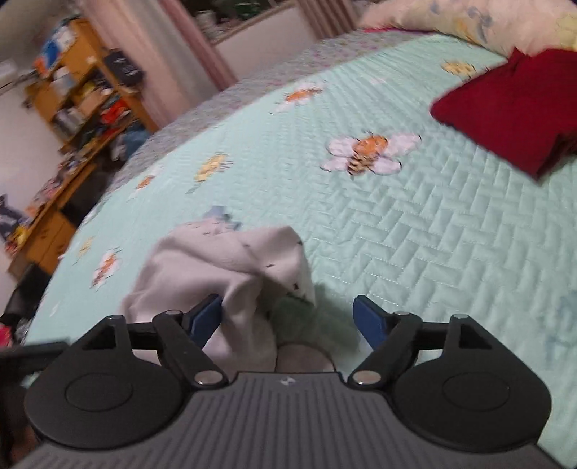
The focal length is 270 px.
distance camera to the folded dark red garment located at (505,119)	8.3 in
depth at the surface at (416,70)	17.5 in
distance from camera to the surface at (206,66)	76.9 in
which nearer the surface at (366,38) or the surface at (219,295)	The surface at (219,295)
